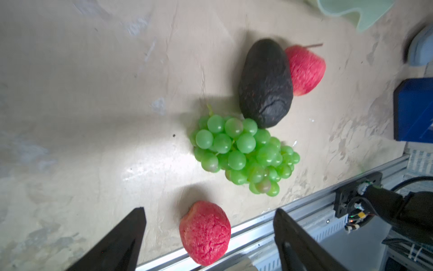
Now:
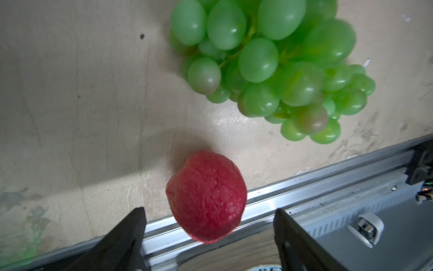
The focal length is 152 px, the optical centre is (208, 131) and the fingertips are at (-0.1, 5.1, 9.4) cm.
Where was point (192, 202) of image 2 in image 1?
[200, 236]
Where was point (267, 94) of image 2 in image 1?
[241, 175]
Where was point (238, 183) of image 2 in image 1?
[226, 222]
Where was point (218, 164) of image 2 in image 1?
[214, 210]
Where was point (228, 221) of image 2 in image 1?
[221, 248]
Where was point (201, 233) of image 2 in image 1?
[203, 259]
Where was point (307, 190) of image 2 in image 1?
[270, 226]
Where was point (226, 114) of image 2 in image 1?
[217, 176]
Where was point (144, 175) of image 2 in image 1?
[160, 219]
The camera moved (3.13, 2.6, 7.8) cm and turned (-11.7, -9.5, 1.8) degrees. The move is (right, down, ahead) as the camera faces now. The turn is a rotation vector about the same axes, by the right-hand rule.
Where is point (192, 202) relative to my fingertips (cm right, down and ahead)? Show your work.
In image 1: (200, 236)
Lens distortion: small
Without the rotation = (200, 236) rotated by (11.7, 9.5, -1.8) degrees = (227, 196)
Parallax in x = 227 − 192 = 35 px
Pixels from centre = 227 − 208 = 19 px
Depth = (focal length × move right − pixels from centre × move ahead) ÷ parallax = (152 × 3.13 − 19 × 7.8) ÷ 35 = (475.76 − 148.2) ÷ 35 = 327.56 ÷ 35 = 9.4 cm
Right of the camera ≈ -1.0 cm
Down from the camera ≈ 4.1 cm
From the fingertips = (right, down, depth) − fingertips = (-1.0, 4.1, 9.4) − (-0.1, 5.1, 9.4) = (-0.9, -1.0, 0.0) cm
Between the fingers? yes
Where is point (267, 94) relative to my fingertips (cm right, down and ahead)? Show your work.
In image 1: (241, 175)
Lens distortion: small, but non-square pixels can throw off triangulation
Depth by eye ≈ 7.6 cm
Right of the camera ≈ 3.0 cm
Down from the camera ≈ -1.7 cm
From the fingertips = (right, down, depth) − fingertips = (3.0, -1.7, 7.6) − (-0.1, 5.1, 9.4) = (3.1, -6.8, -1.8) cm
Between the fingers? no
